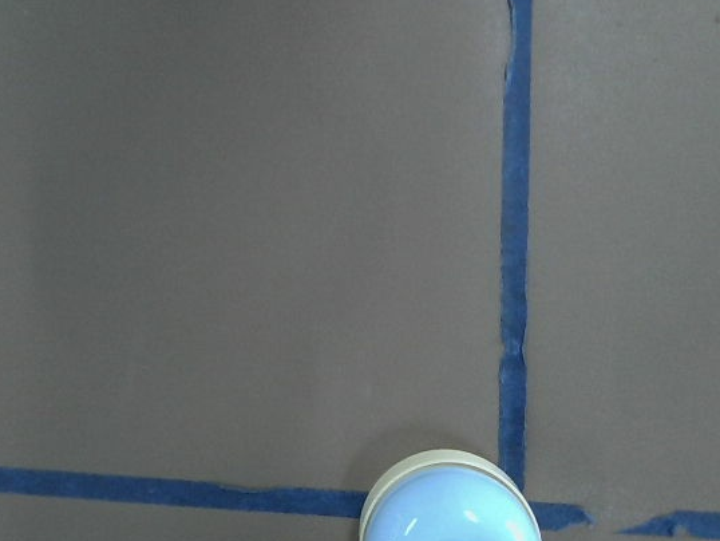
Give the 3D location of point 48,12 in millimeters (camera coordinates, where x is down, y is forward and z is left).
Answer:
(-104, 245, 125)

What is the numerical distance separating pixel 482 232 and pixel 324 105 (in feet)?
0.26

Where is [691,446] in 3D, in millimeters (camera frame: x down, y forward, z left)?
(64, 230, -121)

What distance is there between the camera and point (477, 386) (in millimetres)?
232

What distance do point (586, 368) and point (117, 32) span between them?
223 millimetres

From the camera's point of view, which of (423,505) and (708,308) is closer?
(423,505)

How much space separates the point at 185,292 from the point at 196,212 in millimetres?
31

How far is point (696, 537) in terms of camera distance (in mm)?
228

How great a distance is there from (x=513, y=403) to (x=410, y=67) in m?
0.13

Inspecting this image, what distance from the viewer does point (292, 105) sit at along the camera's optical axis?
240 mm

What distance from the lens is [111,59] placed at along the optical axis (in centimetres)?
24.2

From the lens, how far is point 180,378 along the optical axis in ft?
0.77

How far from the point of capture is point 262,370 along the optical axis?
0.23m

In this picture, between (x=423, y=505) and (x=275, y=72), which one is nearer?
(x=423, y=505)

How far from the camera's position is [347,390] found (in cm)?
23.3

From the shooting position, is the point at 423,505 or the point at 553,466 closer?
the point at 423,505

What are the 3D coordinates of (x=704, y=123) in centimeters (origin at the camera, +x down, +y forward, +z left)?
(-5.5, 23.6, -12.8)

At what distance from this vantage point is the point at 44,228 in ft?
0.79

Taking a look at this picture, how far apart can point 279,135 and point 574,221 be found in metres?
0.12

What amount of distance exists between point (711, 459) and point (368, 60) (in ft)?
0.64

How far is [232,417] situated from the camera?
0.767 feet
